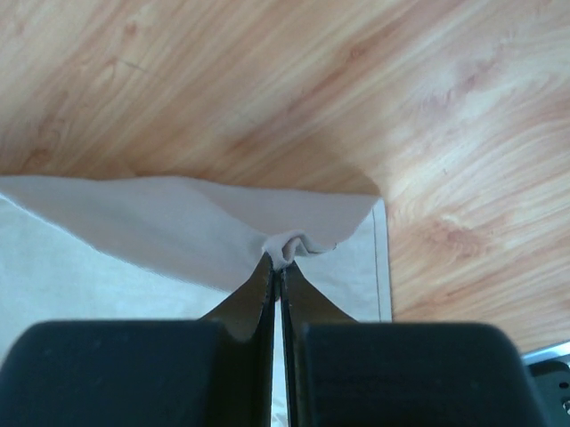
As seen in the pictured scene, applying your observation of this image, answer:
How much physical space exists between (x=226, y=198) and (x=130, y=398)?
9.53 inches

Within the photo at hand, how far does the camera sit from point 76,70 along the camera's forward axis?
0.266m

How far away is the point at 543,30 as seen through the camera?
187 millimetres

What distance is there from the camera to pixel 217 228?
274mm

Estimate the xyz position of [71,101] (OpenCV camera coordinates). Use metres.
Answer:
(-0.170, -0.090, 0.277)

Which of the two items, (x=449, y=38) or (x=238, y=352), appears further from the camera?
(x=449, y=38)

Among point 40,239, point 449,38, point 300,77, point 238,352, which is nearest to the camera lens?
point 238,352

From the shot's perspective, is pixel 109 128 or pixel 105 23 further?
pixel 109 128

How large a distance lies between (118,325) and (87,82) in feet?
0.958

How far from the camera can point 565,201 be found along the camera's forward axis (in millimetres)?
216

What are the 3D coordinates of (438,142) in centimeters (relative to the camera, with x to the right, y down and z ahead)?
(10.2, -4.5, 22.1)

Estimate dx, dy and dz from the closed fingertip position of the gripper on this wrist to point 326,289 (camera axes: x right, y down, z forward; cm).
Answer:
(3.8, 4.3, 13.3)

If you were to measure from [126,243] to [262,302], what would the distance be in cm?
25.2

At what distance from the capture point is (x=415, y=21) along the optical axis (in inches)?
7.87

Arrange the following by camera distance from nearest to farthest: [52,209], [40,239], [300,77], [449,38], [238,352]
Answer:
[238,352]
[449,38]
[300,77]
[52,209]
[40,239]

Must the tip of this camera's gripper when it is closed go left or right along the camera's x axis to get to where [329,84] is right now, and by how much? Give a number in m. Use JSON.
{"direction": "right", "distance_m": 0.033}

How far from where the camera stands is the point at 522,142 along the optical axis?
0.210 m

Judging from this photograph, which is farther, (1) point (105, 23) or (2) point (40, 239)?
(2) point (40, 239)

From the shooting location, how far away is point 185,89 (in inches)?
9.82

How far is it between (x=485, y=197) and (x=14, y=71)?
374 mm

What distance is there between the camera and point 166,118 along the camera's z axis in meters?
0.262

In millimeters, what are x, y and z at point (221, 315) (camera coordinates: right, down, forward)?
(-14, 24, 82)

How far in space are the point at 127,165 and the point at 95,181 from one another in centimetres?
3.6

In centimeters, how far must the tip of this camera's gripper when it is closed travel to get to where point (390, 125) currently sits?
13.0

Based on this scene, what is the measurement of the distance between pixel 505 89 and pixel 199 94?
198 millimetres

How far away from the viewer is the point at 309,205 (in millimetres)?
250

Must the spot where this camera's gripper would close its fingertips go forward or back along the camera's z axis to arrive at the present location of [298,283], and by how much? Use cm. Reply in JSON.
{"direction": "back", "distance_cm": 4.4}
